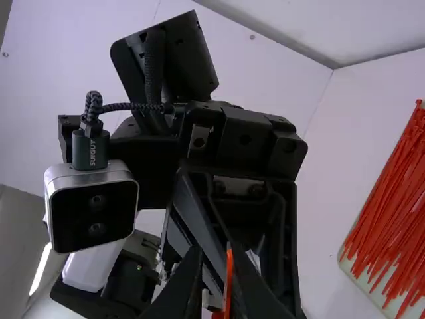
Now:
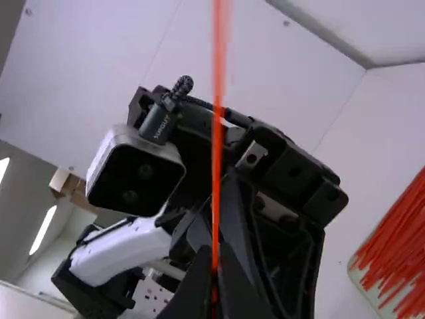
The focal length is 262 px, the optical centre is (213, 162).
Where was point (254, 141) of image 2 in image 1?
moved
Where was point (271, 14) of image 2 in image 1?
[237, 30]
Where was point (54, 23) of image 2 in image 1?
[31, 62]
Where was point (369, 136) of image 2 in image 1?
[343, 131]
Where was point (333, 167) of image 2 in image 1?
[314, 165]
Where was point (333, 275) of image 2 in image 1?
[326, 268]
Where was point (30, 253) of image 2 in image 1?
[30, 294]
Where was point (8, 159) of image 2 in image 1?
out of view
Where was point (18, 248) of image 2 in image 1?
[17, 290]
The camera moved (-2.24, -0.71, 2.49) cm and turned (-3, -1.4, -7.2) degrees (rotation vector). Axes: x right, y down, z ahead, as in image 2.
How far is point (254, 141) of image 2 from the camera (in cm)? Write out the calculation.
Match in image 1: it moved, so can't triangulate
Estimated depth ≈ 14.9 cm
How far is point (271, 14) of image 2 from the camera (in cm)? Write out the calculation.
Match in image 1: (237, 30)
Lens distortion: small
With the camera's turn undone = (237, 30) rotated by (3, 1.4, 7.2) degrees = (262, 17)
Disparity in x = 262 - 271 = -9 px, too small to triangulate
Estimated depth ≈ 77.0 cm
